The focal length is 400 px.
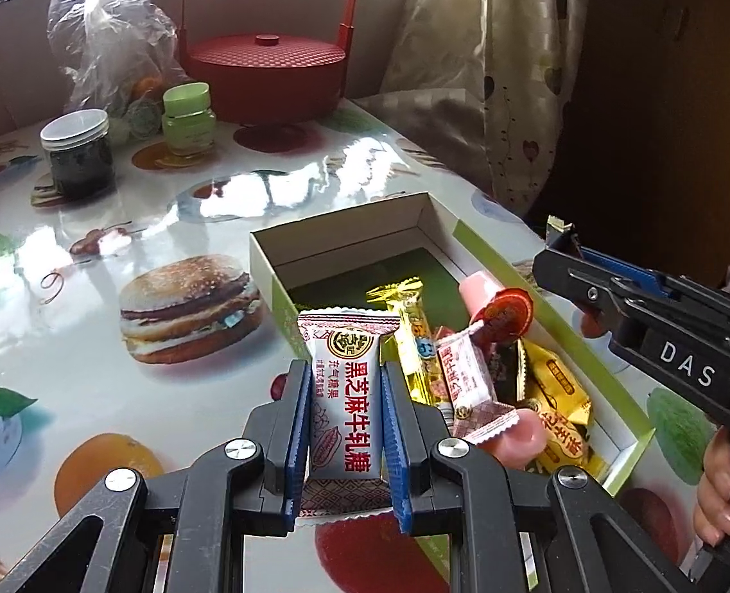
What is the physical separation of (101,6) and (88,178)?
7.86 inches

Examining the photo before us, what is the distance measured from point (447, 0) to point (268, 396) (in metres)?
0.78

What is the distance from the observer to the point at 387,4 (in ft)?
2.05

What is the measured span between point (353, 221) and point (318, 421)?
0.19 m

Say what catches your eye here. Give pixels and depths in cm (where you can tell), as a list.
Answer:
- dark jar [78, 154]: 26.7 cm
- open green box [274, 266]
- plastic bag [107, 29]: 27.3 cm
- curtain [479, 35]
- green jar [187, 119]: 32.7 cm
- red lidded basket [268, 67]: 37.1 cm

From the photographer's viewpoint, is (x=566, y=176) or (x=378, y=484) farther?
(x=566, y=176)

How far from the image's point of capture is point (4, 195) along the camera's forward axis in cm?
26.5

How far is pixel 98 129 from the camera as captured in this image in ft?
0.88

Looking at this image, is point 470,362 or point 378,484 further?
point 470,362

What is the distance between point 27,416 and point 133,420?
0.233ft

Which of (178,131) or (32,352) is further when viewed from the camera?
(178,131)

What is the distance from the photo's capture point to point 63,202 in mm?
273

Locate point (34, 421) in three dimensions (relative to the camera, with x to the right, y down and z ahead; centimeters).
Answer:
(-18.1, 7.4, 15.4)

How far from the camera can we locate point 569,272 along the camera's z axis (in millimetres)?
152

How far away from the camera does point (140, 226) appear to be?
27.0cm

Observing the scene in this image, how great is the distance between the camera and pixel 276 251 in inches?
9.84

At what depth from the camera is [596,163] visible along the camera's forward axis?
0.82 metres

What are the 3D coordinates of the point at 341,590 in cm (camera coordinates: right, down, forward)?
(-0.8, 13.4, 14.3)
